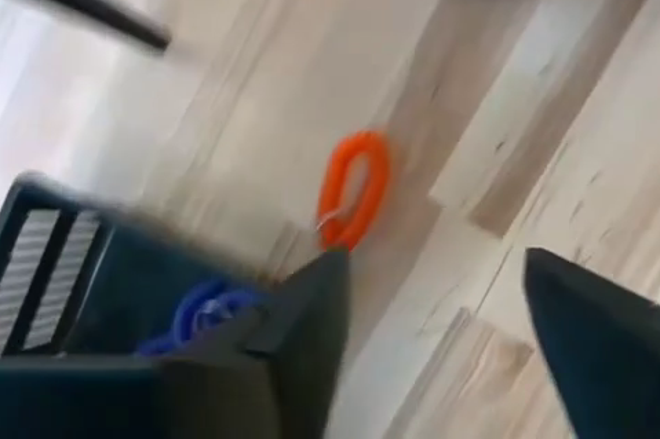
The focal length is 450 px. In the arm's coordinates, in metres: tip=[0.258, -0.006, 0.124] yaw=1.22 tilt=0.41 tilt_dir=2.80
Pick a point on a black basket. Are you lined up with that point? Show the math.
Black basket: pixel (77, 289)
Going straight down, the gripper lands at: (417, 245)
Error right in the picture ≈ -0.182 m
Error up in the picture ≈ -0.023 m
Picture right, in the arm's axes = (cos(yaw), sin(yaw)) = (cos(1.22), sin(1.22)) = (0.344, 0.939)
Picture up, in the arm's axes = (-sin(yaw), cos(yaw)) = (-0.939, 0.344)
Move = error right × picture right + error up × picture up = -0.182 × (0.344, 0.939) + (-0.023) × (-0.939, 0.344) = (-0.041, -0.179) m
Goal = tip + move = (0.258, -0.006) + (-0.041, -0.179) = (0.217, -0.185) m
Length of the move = √((-0.041)² + (-0.179)²) = 0.184 m
Lined up (within 0.02 m)? 0.184 ≥ 0.02, so no
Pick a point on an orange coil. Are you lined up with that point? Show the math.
Orange coil: pixel (354, 189)
Going straight down, the gripper lands at: (417, 245)
Error right in the picture ≈ -0.032 m
Error up in the picture ≈ 0.029 m
Picture right, in the arm's axes = (cos(yaw), sin(yaw)) = (cos(1.22), sin(1.22)) = (0.344, 0.939)
Picture up, in the arm's axes = (-sin(yaw), cos(yaw)) = (-0.939, 0.344)
Move = error right × picture right + error up × picture up = -0.032 × (0.344, 0.939) + 0.029 × (-0.939, 0.344) = (-0.038, -0.020) m
Goal = tip + move = (0.258, -0.006) + (-0.038, -0.020) = (0.220, -0.026) m
Length of the move = √((-0.038)² + (-0.020)²) = 0.043 m
Lined up (within 0.02 m)? 0.043 ≥ 0.02, so no
